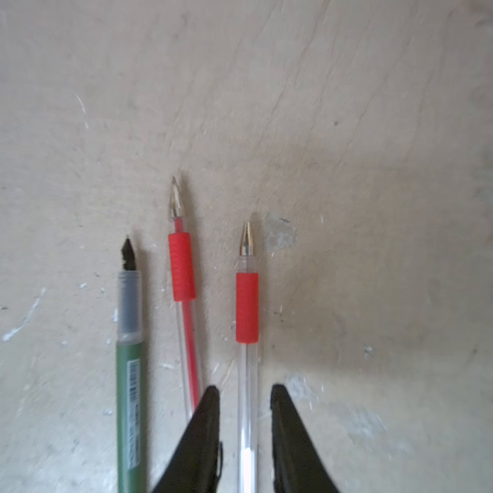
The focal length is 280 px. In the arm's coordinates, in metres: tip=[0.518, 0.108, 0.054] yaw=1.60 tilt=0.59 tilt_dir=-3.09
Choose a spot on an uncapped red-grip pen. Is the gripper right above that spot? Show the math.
Uncapped red-grip pen: at (247, 307)
Going straight down, the gripper lands at: (244, 372)
Offset right in the image ~ 0.002 m
Offset up in the image ~ 0.029 m
Image right, in the arm's axes = (cos(yaw), sin(yaw)) = (cos(1.60), sin(1.60)) = (-0.029, 1.000)
Image up, in the arm's axes = (-sin(yaw), cos(yaw)) = (-1.000, -0.029)
Move = offset right * image right + offset up * image up = 0.002 * (-0.029, 1.000) + 0.029 * (-1.000, -0.029) = (-0.029, 0.001) m
New position = tip + move = (0.518, 0.108) + (-0.029, 0.001) = (0.489, 0.109) m
Length of the move = sqrt((-0.029)**2 + 0.001**2) = 0.029 m
Lined up (within 0.02 m)? 0.029 >= 0.02, so no
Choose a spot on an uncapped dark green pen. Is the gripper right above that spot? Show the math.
Uncapped dark green pen: at (128, 383)
Going straight down, the gripper lands at: (244, 372)
Offset right in the image ~ -0.050 m
Offset up in the image ~ -0.003 m
Image right, in the arm's axes = (cos(yaw), sin(yaw)) = (cos(1.60), sin(1.60)) = (-0.029, 1.000)
Image up, in the arm's axes = (-sin(yaw), cos(yaw)) = (-1.000, -0.029)
Move = offset right * image right + offset up * image up = -0.050 * (-0.029, 1.000) + (-0.003) * (-1.000, -0.029) = (0.004, -0.050) m
New position = tip + move = (0.518, 0.108) + (0.004, -0.050) = (0.522, 0.058) m
Length of the move = sqrt(0.004**2 + (-0.050)**2) = 0.050 m
Lined up (within 0.02 m)? 0.050 >= 0.02, so no
